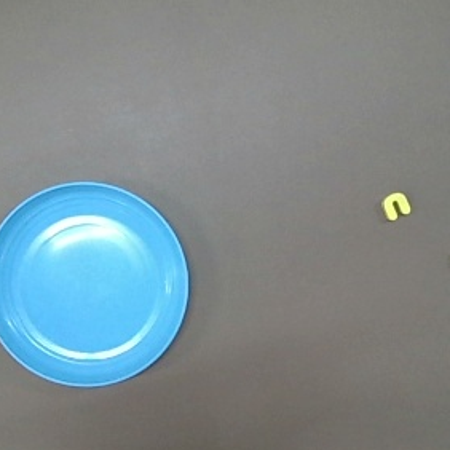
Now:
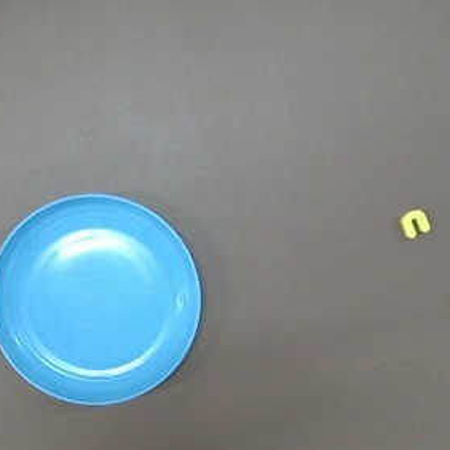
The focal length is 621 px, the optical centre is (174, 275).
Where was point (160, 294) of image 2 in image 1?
[149, 278]
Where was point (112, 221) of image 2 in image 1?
[102, 208]
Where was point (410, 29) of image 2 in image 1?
[389, 17]
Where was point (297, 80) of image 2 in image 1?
[279, 68]
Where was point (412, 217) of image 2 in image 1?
[393, 200]
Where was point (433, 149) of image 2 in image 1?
[412, 133]
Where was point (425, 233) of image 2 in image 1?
[406, 215]
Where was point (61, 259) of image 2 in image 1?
[53, 246]
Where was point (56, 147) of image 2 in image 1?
[46, 137]
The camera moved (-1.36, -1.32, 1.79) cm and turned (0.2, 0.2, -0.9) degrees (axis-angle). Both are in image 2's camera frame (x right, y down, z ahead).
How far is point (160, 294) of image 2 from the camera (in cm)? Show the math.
Same point in image 1: (149, 278)
Lens distortion: small
Corrected for the turn = (149, 278) rotated by (-0.2, -0.2, 0.9) degrees = (147, 280)
Disparity in y = 280 - 294 = -14 px
Pixels from centre = 280 - 275 = 5 px
Depth = (focal length · move down - pixels from centre · move ahead) / disparity = (621 · (-1.32) - 5 · 1.79) / (-14) = (-819.72 - 8.95) / (-14) = -828.67 / (-14) = 59.2 cm
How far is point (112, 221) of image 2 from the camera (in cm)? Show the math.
Same point in image 1: (102, 208)
Lens distortion: small
Corrected for the turn = (102, 208) rotated by (-0.2, -0.2, 0.9) degrees = (101, 209)
Disparity in y = 209 - 221 = -12 px
Pixels from centre = 209 - 275 = -66 px
Depth = (focal length · move down - pixels from centre · move ahead) / disparity = (621 · (-1.32) - (-66) · 1.79) / (-12) = (-819.72 - (-118.14)) / (-12) = -701.58 / (-12) = 58.5 cm
